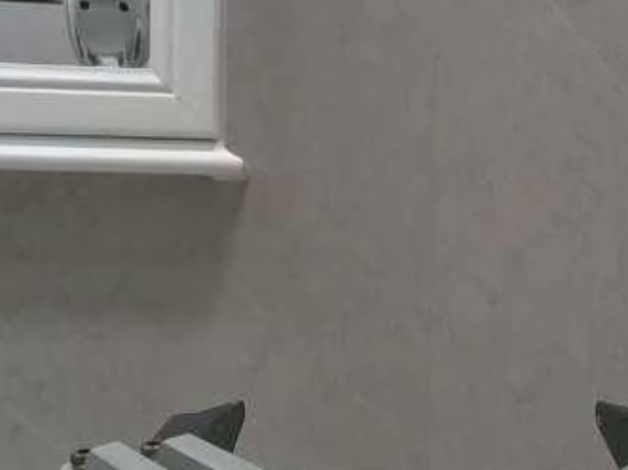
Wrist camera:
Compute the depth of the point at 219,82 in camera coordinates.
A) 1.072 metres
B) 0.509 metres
B
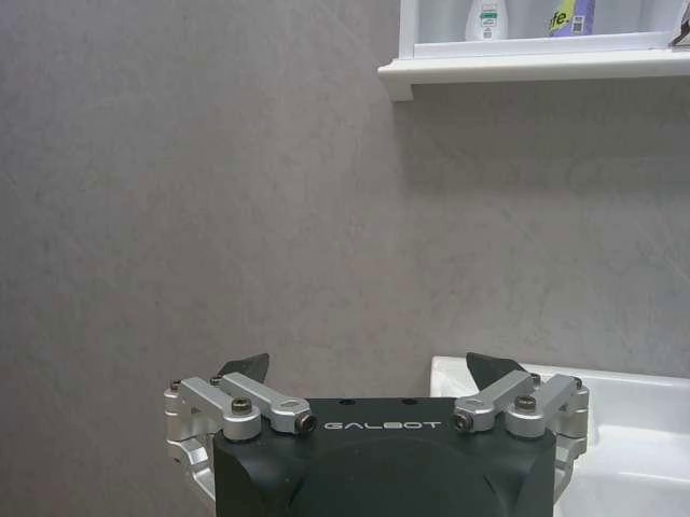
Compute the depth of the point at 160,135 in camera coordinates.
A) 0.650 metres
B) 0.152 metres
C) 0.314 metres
A
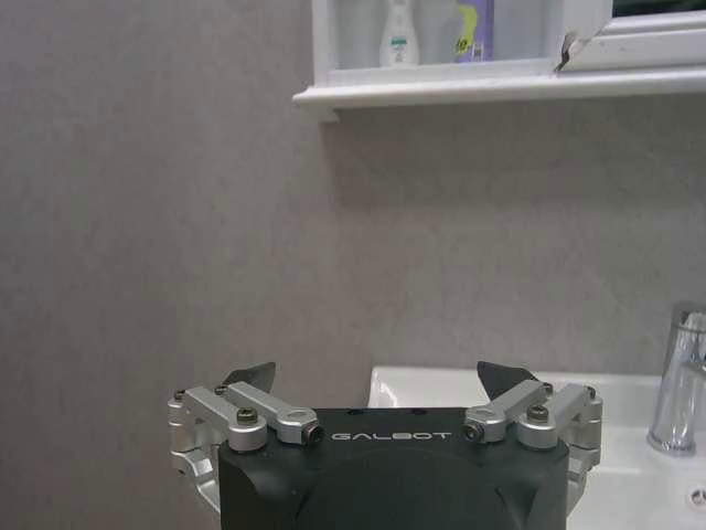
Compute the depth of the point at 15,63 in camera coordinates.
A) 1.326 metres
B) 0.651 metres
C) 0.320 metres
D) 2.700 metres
B
